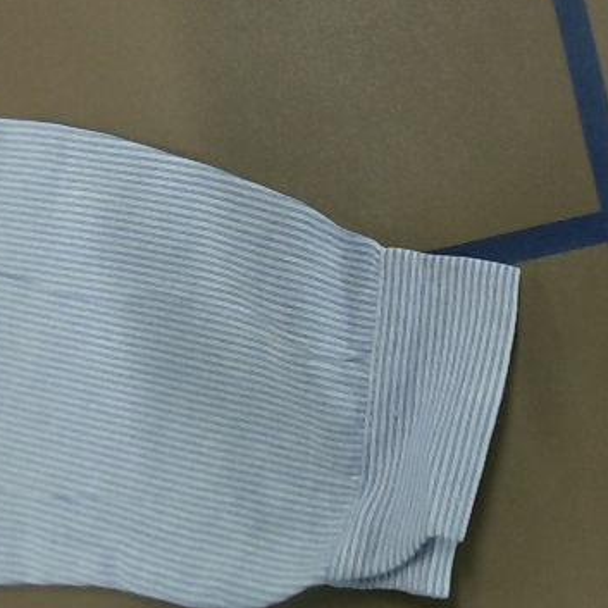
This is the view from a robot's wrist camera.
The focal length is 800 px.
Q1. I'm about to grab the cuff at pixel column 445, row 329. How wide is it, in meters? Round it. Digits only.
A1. 0.04

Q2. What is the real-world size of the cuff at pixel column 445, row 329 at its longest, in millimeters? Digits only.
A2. 102

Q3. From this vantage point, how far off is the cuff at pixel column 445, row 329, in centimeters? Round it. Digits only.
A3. 25

